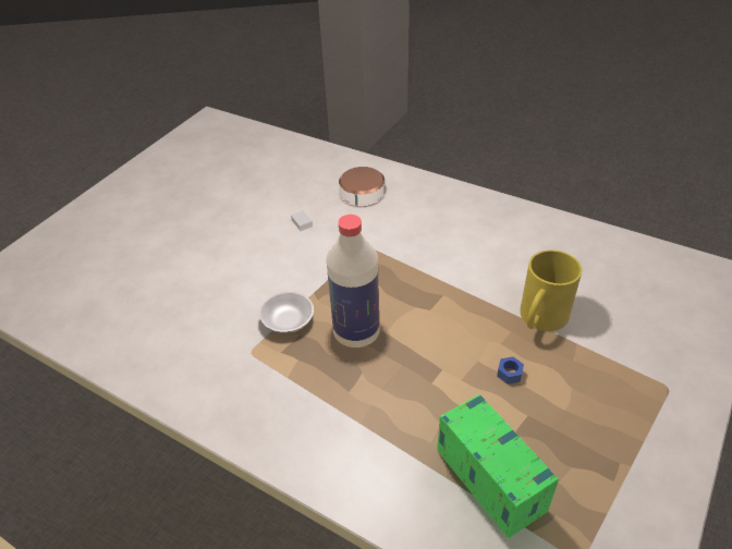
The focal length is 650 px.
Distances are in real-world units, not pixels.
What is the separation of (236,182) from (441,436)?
2.265 feet

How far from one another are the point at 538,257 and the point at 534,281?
49 millimetres

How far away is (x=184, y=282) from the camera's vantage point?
106.5cm

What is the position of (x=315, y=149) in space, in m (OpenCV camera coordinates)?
(-0.104, -0.256, 1.336)

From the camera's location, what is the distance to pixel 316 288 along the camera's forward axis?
3.433 ft

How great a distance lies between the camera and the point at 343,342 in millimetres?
955

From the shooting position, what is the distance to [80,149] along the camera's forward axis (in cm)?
266.5

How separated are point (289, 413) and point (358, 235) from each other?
257 millimetres

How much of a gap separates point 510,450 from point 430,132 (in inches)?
81.70

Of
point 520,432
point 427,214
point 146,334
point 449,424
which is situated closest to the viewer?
point 449,424

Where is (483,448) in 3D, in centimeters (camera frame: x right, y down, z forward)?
(13.2, 19.7, 74.4)

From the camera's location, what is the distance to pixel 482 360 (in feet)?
3.057

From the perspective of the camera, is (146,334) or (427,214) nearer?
(146,334)

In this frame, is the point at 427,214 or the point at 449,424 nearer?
the point at 449,424

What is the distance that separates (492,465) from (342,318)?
29.7 centimetres

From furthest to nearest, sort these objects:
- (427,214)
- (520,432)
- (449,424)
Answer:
(427,214) > (520,432) > (449,424)

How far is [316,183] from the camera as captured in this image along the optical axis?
125.1 cm

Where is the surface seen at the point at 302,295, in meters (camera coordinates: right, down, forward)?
(-0.098, 0.033, 1.002)

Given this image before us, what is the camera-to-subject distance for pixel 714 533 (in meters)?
1.454

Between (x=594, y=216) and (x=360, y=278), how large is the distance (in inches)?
63.21

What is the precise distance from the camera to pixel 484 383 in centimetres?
90.2

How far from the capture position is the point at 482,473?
736 millimetres

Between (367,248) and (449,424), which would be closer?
(449,424)
